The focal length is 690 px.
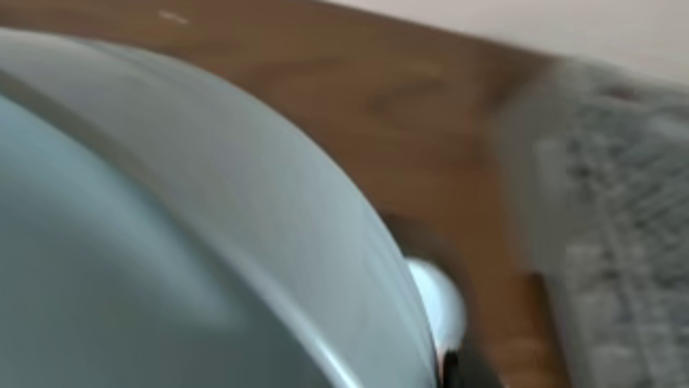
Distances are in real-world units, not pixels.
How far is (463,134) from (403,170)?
8.7 centimetres

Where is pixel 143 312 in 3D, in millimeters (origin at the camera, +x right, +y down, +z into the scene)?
(-36, 21, 135)

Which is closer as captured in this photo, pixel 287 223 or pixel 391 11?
pixel 287 223

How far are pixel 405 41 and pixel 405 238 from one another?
0.677 ft

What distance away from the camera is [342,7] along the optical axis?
0.607 meters

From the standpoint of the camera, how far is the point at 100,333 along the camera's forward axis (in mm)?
139

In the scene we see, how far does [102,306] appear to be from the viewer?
0.454ft

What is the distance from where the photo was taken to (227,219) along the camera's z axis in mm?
72

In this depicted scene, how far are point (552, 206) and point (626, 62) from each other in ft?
1.074

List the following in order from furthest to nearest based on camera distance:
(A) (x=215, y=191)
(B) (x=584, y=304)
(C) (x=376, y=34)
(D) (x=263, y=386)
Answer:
(C) (x=376, y=34)
(B) (x=584, y=304)
(D) (x=263, y=386)
(A) (x=215, y=191)

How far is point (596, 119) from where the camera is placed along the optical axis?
55.6 cm

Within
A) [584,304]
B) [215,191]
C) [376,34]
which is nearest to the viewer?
[215,191]

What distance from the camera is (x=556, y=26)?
69.2 cm

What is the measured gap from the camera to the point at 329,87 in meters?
0.555

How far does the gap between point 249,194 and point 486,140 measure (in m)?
0.562

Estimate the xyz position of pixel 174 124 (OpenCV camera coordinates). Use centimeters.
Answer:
(-1.9, -0.8, 8.2)

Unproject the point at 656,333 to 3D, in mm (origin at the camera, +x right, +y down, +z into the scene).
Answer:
(228, 103, 488)

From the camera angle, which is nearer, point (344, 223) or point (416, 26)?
point (344, 223)

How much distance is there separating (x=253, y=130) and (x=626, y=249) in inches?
18.80

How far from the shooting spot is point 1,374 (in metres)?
0.144

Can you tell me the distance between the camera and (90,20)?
0.478 meters

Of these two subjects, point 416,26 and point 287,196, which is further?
point 416,26

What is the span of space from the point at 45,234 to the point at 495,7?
22.78 inches
